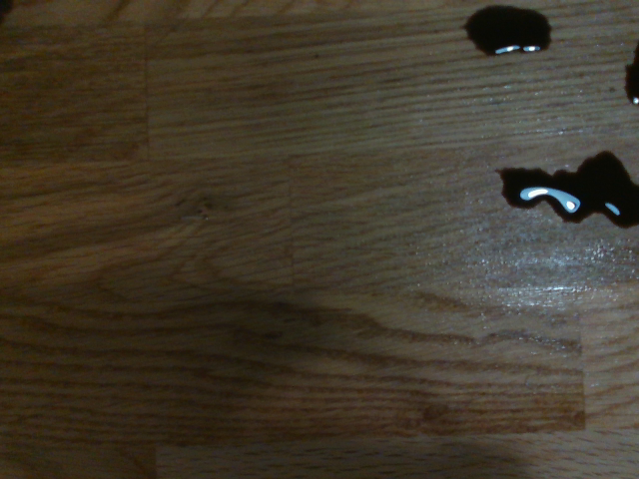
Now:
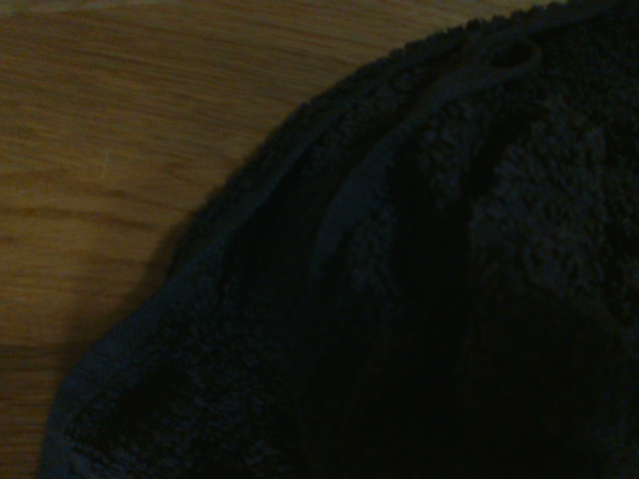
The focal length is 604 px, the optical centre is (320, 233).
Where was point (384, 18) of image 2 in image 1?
out of view
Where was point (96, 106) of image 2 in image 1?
out of view
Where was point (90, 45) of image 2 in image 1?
out of view
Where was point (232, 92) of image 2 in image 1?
out of view
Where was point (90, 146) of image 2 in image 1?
out of view
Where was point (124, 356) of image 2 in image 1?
out of view
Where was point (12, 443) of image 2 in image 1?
out of view
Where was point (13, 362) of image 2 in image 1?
out of view
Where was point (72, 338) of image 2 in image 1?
out of view
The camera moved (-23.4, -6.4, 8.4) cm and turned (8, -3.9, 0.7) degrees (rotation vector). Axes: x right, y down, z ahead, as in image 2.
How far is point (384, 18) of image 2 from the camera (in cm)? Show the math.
In image 1: out of view, so can't triangulate
Estimated depth ≈ 17.7 cm
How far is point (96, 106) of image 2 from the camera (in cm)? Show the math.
In image 1: out of view, so can't triangulate
Estimated depth ≈ 17.9 cm
